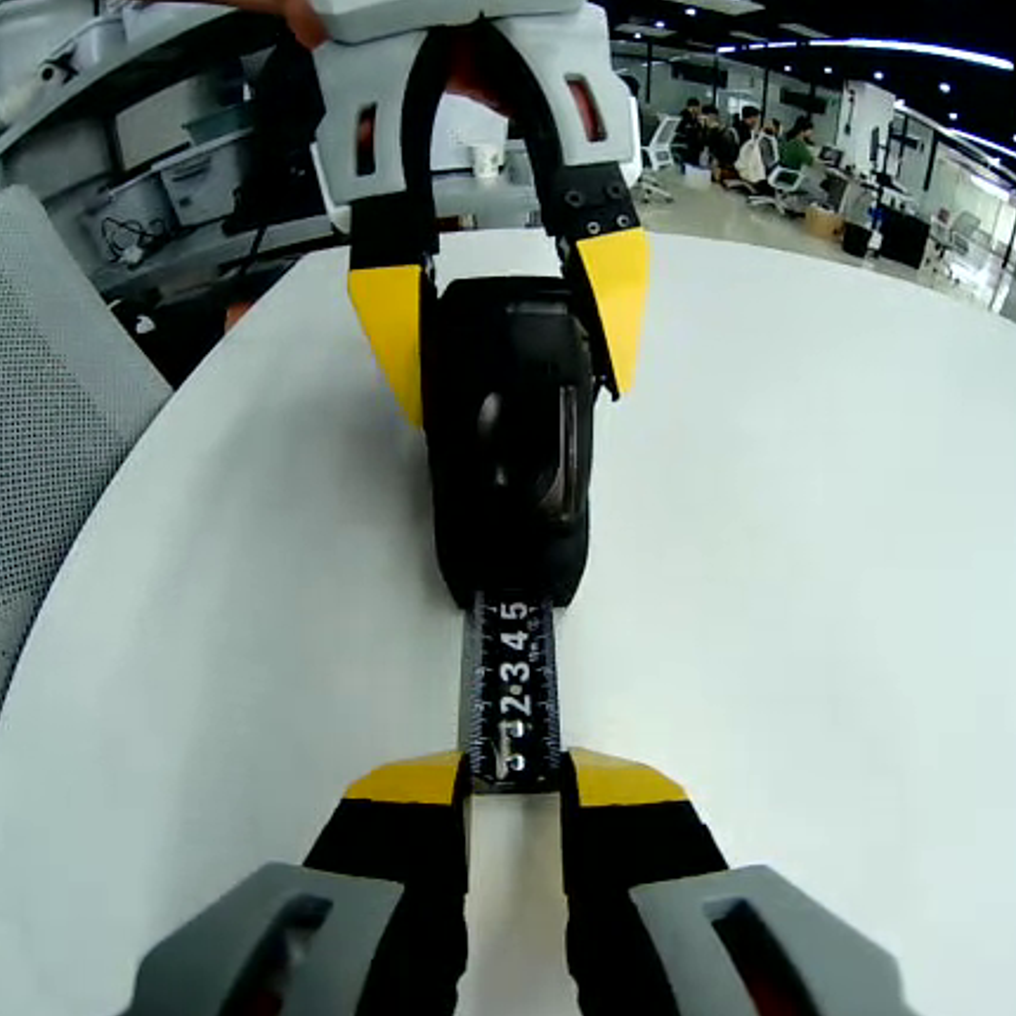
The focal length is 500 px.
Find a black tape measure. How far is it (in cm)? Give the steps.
Location: (513, 669)
Edges: (466, 694), (556, 690)
Size in the image = √((556 − 466)² + (694 − 690)²) = 90 px
Actual size ≈ 2.4 cm
Depth = focal length × actual size ÷ size in the image = 500 × 2.4 ÷ 90 = 13.3 cm
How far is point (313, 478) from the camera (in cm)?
20.5
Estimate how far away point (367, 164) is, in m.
0.116
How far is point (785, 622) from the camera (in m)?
0.150
